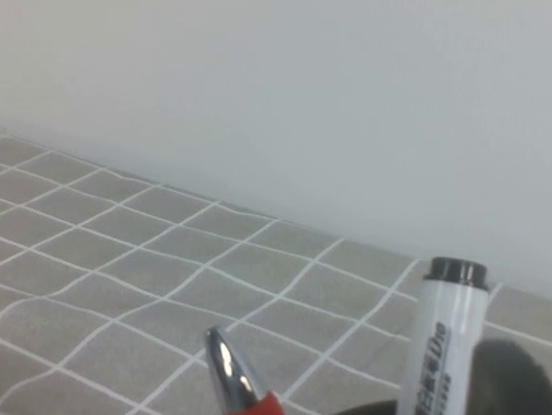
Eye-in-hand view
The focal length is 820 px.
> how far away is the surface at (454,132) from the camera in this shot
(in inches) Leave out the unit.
18.1
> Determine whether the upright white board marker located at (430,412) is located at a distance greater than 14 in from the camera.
Nope.
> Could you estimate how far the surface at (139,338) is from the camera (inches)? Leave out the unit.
15.5
